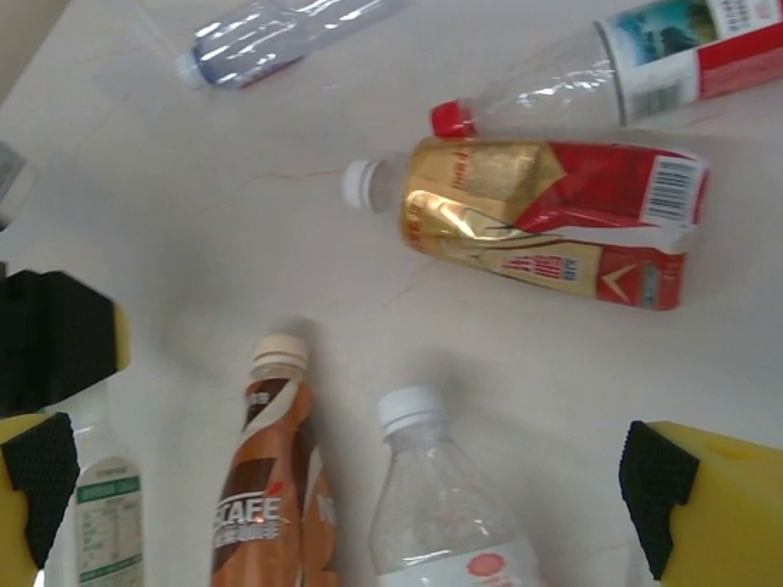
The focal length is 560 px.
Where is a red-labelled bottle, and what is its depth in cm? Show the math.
Location: (666, 40)
Endpoints: (609, 18), (646, 118)
Size in the image = √((646 - 609)² + (118 - 18)²) = 107 px
Real size ≈ 5.5 cm
Depth = focal length × real size / size in the image = 560 × 5.5 / 107 = 28.8 cm
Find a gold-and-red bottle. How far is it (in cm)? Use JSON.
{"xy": [547, 224], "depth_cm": 25.9}
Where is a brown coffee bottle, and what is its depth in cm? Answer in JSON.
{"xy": [269, 494], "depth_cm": 25.8}
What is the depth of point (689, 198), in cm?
23.0
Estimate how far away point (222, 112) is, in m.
0.48
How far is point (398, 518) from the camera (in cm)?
23.1
